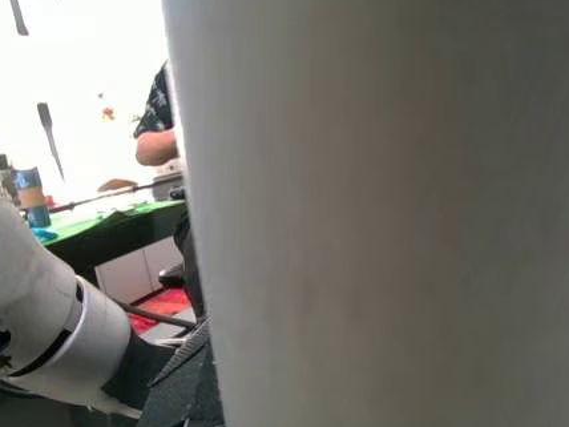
Operator: Estimate how far from the lens point [5, 303] is. Tell me briefly.
Robot: The picture puts point [5, 303] at a depth of 27 centimetres.
Operator: Need the camera-distance difference: point [73, 321] minus point [230, 101]. Answer in a sentence.
Robot: From the viewpoint, point [73, 321] is farther than point [230, 101] by approximately 25 centimetres.
Operator: Which one's further back, point [461, 51] or point [8, 225]? Answer in a sentence.
Robot: Seen from the camera, of point [461, 51] and point [8, 225] the further one is point [8, 225].
Operator: Give the depth of point [469, 287] relative to the camera. Tell me briefly.
Robot: The picture puts point [469, 287] at a depth of 5 centimetres.
Operator: What's the camera depth reading for point [287, 342]? Answer in a sentence.
Robot: From the look of it, point [287, 342] is 5 centimetres from the camera.
Operator: How far apart, point to point, are point [73, 321] and point [469, 287]? Tell me briefly.
Robot: Point [73, 321] and point [469, 287] are 29 centimetres apart.
Operator: Let me check the distance from point [8, 225] to point [461, 51]. Tell me briefly.
Robot: Point [8, 225] and point [461, 51] sit about 28 centimetres from each other.
